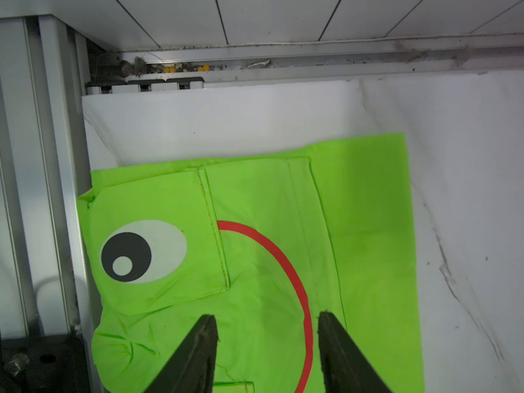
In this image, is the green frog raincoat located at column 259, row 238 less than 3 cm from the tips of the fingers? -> No.
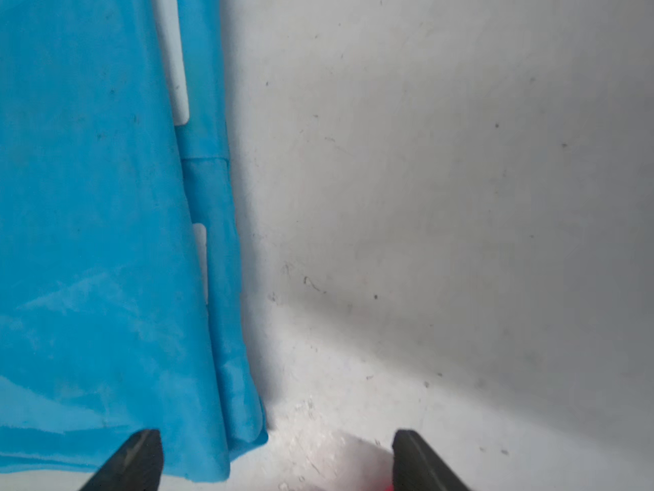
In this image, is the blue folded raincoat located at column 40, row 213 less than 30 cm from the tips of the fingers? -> Yes.
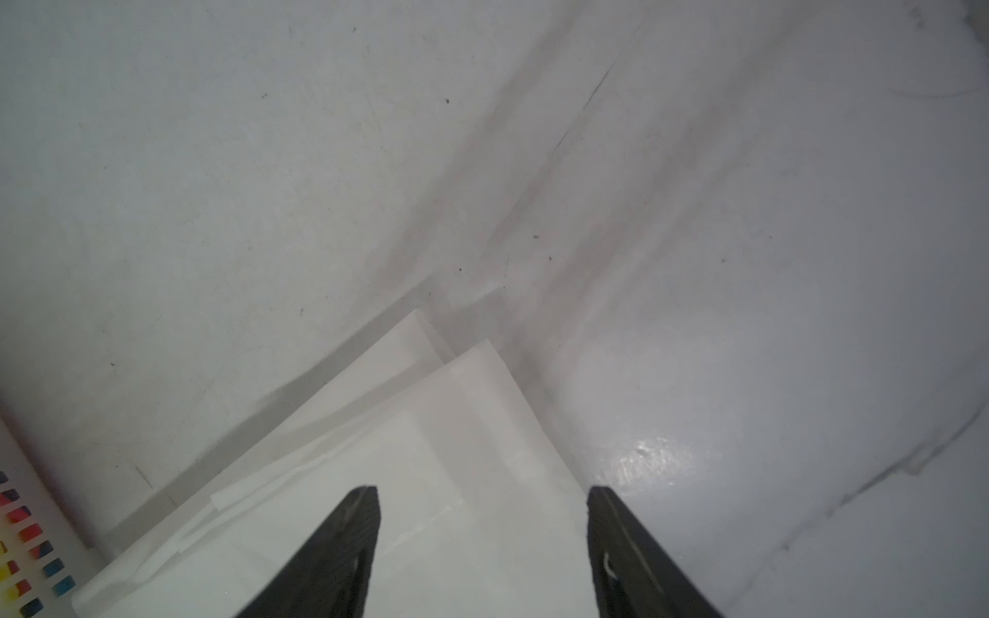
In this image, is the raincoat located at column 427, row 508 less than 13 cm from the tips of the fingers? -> Yes.
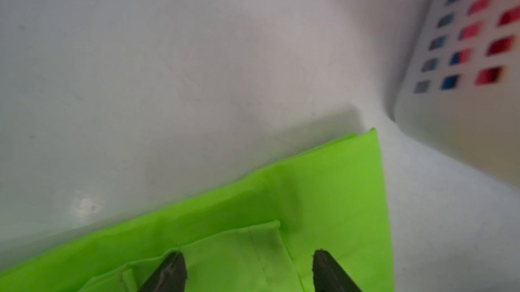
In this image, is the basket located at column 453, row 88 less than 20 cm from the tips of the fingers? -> Yes.
